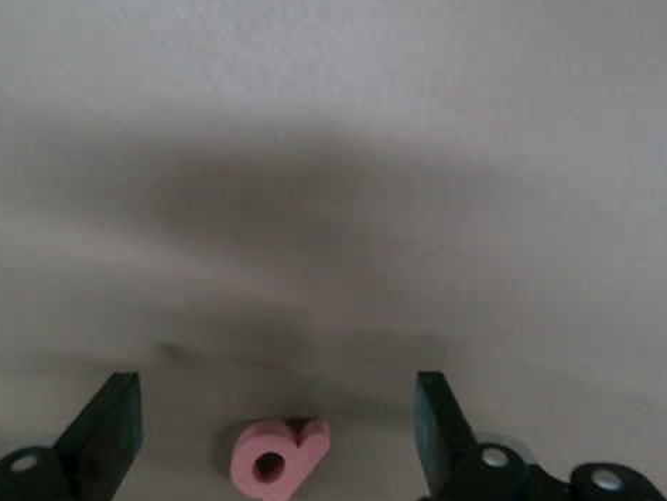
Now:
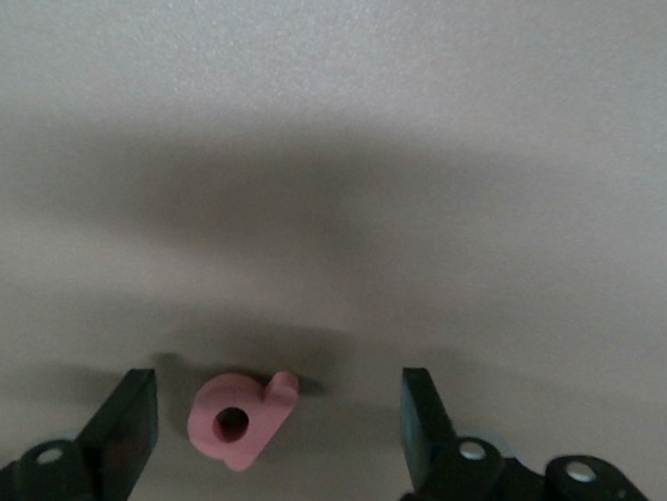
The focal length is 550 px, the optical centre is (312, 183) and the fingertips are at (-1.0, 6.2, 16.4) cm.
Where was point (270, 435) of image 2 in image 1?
[305, 475]
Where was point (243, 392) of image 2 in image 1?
[280, 439]
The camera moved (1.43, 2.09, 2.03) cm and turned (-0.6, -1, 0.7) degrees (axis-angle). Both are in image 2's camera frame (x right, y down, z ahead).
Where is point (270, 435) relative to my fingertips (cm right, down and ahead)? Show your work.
Same point in image 1: (305, 475)
Lens distortion: small
Without the rotation = (305, 475) rotated by (0.6, 1, -0.7) degrees = (318, 468)
Shift in x = 318 - 270 = 48 px
Pixels from centre = 318 - 312 = 6 px
Depth = (focal length * move right - pixels from centre * move ahead) / shift = (550 * 1.43 - 6 * 2.03) / 48 = (786.5 - 12.18) / 48 = 774.32 / 48 = 16.1 cm
Right of the camera = (x - centre x) * depth / focal length = (270 - 312) * 16.1 / 550 = -1.2 cm
Down from the camera = (y - centre y) * depth / focal length = (435 - 183) * 16.1 / 550 = 7.4 cm
From the fingertips = (right, down, depth) - fingertips = (-1.2, 7.4, 16.1) - (-1.0, 6.2, 16.4) = (-0.2, 1.2, -0.3) cm
Between the fingers? maybe
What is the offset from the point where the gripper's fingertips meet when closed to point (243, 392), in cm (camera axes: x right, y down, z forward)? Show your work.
Same point in image 1: (280, 439)
Lens distortion: small
Without the rotation = (280, 439) rotated by (0.6, 1, -0.7) degrees = (293, 432)
Shift in x = 293 - 243 = 50 px
Pixels from centre = 293 - 312 = -19 px
Depth = (focal length * move right - pixels from centre * move ahead) / shift = (550 * 1.43 - (-19) * 2.03) / 50 = (786.5 - (-38.57)) / 50 = 825.07 / 50 = 16.5 cm
Right of the camera = (x - centre x) * depth / focal length = (243 - 312) * 16.5 / 550 = -2.1 cm
Down from the camera = (y - centre y) * depth / focal length = (392 - 183) * 16.5 / 550 = 6.3 cm
From the fingertips = (right, down, depth) - fingertips = (-2.1, 6.3, 16.5) - (-1.0, 6.2, 16.4) = (-1.1, 0.1, 0.1) cm
Between the fingers? yes
